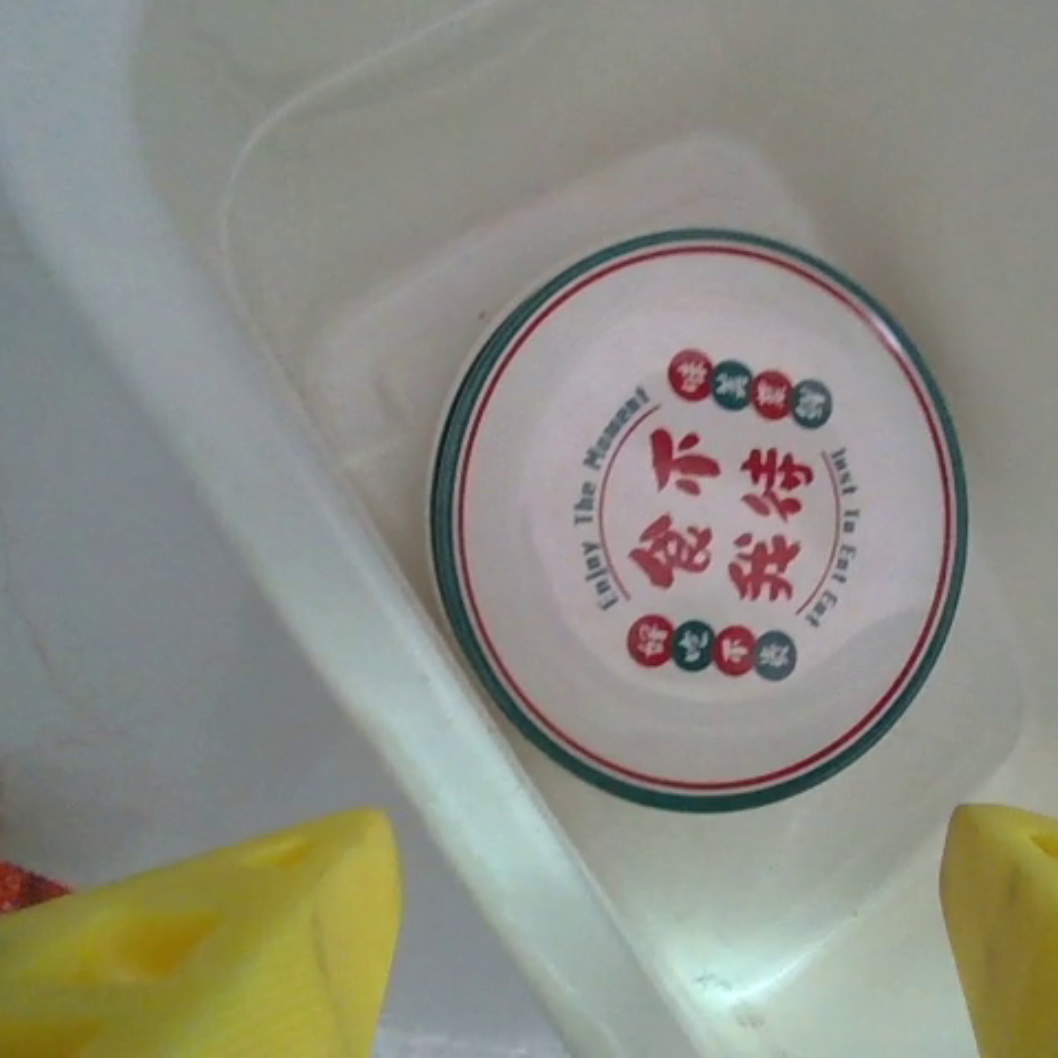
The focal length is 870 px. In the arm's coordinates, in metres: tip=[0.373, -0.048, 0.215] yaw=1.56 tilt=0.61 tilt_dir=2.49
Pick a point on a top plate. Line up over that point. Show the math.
Top plate: pixel (702, 512)
Where the gripper would land: (433, 659)
Offset right in the image ≈ 0.080 m
Offset up in the image ≈ 0.045 m
Image right, in the arm's axes = (cos(yaw), sin(yaw)) = (cos(1.56), sin(1.56)) = (0.011, 1.000)
Image up, in the arm's axes = (-sin(yaw), cos(yaw)) = (-1.000, 0.011)
Move = offset right × image right + offset up × image up = 0.080 × (0.011, 1.000) + 0.045 × (-1.000, 0.011) = (-0.044, 0.080) m
Goal = tip + move = (0.373, -0.048) + (-0.044, 0.080) = (0.329, 0.032) m
Distance to move = √((-0.044)² + 0.080²) = 0.091 m
Lined up to begin with (within 0.02 m)? 0.091 ≥ 0.02, so no
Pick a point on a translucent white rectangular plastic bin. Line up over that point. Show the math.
Translucent white rectangular plastic bin: pixel (289, 203)
Where the gripper would land: (433, 659)
Offset right in the image ≈ -0.043 m
Offset up in the image ≈ 0.140 m
Image right, in the arm's axes = (cos(yaw), sin(yaw)) = (cos(1.56), sin(1.56)) = (0.011, 1.000)
Image up, in the arm's axes = (-sin(yaw), cos(yaw)) = (-1.000, 0.011)
Move = offset right × image right + offset up × image up = -0.043 × (0.011, 1.000) + 0.140 × (-1.000, 0.011) = (-0.140, -0.041) m
Goal = tip + move = (0.373, -0.048) + (-0.140, -0.041) = (0.233, -0.089) m
Distance to move = √((-0.140)² + (-0.041)²) = 0.146 m
Lined up to begin with (within 0.02 m)? 0.146 ≥ 0.02, so no
